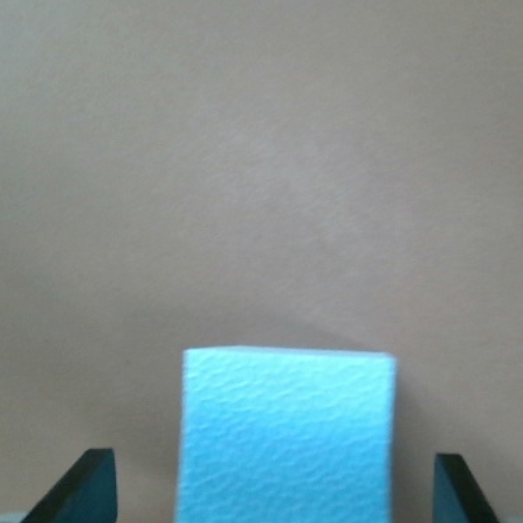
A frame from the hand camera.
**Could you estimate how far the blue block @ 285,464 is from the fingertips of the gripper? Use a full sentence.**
Distance from the claw tips to the blue block @ 285,464 is estimated at 2.0 cm.

